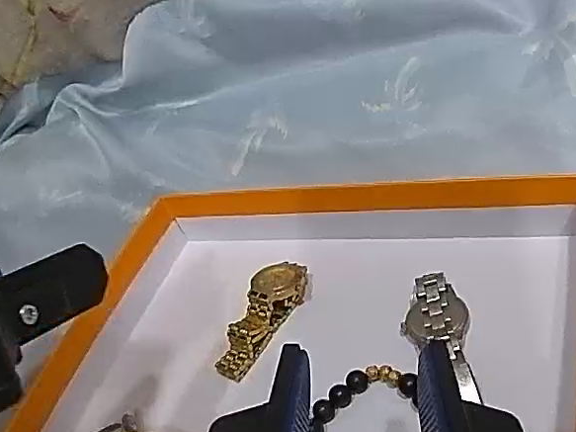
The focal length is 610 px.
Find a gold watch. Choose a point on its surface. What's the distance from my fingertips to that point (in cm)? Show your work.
Where the fingertips would meet: pixel (367, 383), depth ~ 12.9 cm
Gold watch: pixel (279, 288), depth ~ 25.0 cm
Forward = object depth - fingertip depth = 25.0 - 12.9 = 12.1 cm
Right of the fingertips ~ -3.5 cm
Down from the fingertips ~ -0.6 cm
Total distance = sqrt(forward**2 + right**2 + down**2) = sqrt(12.1**2 + (-3.5)**2 + (-0.6)**2) = 12.6 cm
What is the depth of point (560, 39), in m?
0.283
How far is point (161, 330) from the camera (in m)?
0.268
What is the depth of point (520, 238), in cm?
24.3
